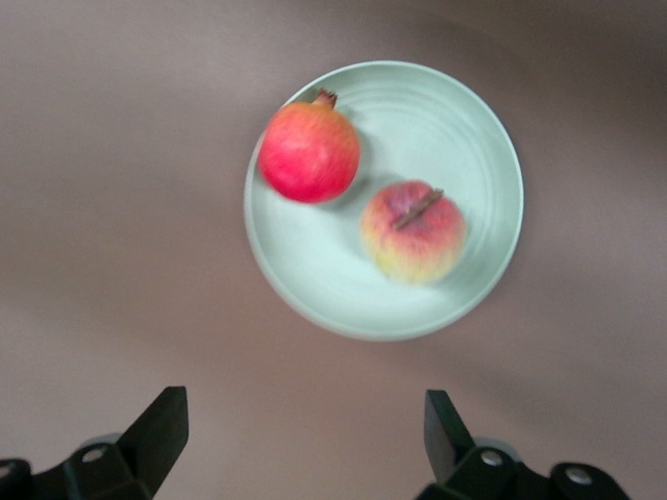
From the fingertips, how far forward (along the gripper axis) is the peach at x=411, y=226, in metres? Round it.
0.14
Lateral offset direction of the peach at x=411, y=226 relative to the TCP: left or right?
right
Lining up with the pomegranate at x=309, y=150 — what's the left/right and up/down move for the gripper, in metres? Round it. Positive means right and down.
-0.01, -0.12
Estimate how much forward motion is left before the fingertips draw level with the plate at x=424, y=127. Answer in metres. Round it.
0.19
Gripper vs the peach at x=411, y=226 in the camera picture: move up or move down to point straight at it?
up
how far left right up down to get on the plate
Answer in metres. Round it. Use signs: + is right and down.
0.09, -0.14
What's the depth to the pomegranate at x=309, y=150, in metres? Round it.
0.29
